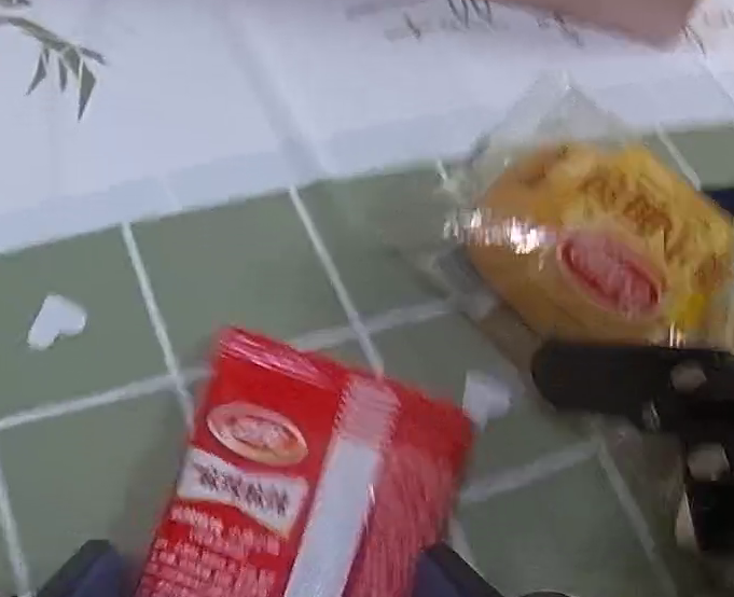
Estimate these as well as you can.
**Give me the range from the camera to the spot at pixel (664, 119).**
28.9 centimeters

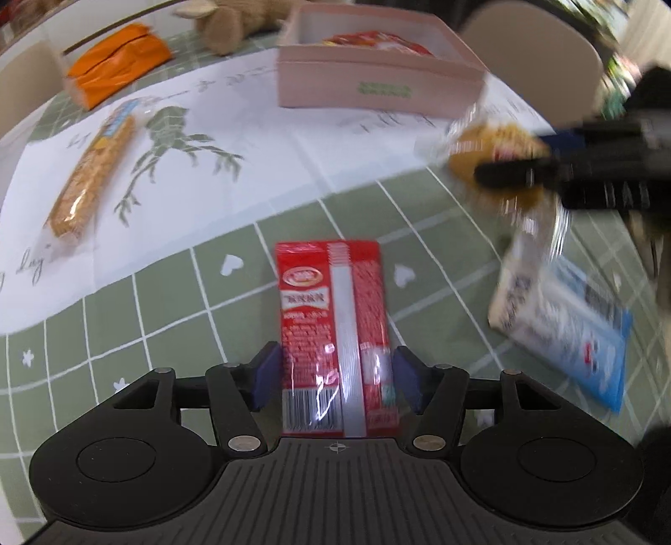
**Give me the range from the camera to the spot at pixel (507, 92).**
33.2 centimeters

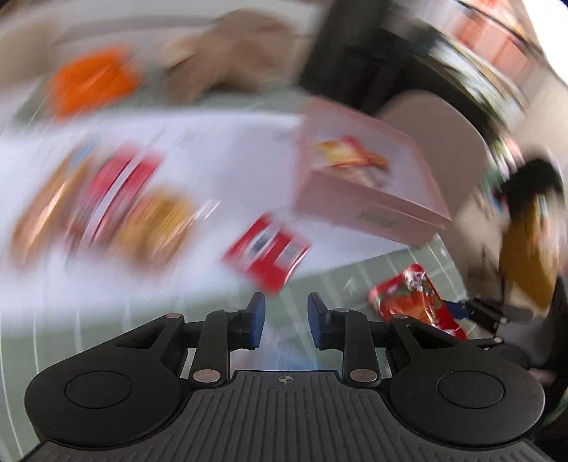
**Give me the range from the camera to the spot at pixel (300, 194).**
28.4 centimeters

